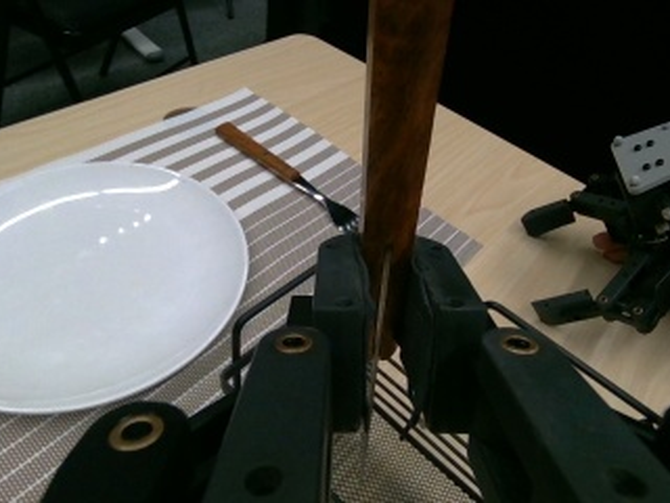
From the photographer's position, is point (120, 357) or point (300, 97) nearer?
point (120, 357)

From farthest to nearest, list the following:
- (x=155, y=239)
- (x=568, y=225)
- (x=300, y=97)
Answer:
(x=300, y=97) > (x=568, y=225) > (x=155, y=239)

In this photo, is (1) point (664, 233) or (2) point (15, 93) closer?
(1) point (664, 233)

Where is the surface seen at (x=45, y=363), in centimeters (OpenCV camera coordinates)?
(-16.6, 6.4, 26.1)

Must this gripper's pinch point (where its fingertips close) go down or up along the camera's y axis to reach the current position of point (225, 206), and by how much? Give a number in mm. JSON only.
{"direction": "up", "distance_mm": 41}

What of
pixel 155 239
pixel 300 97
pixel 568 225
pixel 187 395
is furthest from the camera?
pixel 300 97

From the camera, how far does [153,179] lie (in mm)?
358

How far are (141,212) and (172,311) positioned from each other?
9.4 centimetres

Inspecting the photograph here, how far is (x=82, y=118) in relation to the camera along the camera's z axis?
423 millimetres

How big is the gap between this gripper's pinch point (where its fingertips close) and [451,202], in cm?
32.4

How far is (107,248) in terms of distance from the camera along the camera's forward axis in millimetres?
321

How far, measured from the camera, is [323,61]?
559 millimetres

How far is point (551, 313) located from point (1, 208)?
39.5 centimetres

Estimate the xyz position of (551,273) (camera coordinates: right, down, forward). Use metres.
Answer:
(0.180, 0.018, 0.373)

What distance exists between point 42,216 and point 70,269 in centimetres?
5.5

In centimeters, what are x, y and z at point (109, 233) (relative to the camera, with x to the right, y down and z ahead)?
(-16.3, -1.3, 32.9)

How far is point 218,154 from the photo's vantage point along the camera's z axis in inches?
16.26

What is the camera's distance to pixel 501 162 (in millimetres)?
470

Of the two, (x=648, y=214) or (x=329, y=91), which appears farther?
(x=329, y=91)

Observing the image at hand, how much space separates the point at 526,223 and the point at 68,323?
1.160ft

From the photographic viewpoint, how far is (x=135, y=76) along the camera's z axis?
1582mm

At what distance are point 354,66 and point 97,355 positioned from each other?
1.464 ft

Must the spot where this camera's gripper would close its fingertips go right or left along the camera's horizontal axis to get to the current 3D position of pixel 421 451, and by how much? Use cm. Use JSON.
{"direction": "right", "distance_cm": 3.7}

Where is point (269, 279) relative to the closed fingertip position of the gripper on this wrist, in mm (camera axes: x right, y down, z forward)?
(-60, 14, 216)

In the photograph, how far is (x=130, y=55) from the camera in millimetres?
1665

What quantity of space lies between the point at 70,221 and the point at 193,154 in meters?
0.121

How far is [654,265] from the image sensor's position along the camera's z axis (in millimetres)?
296
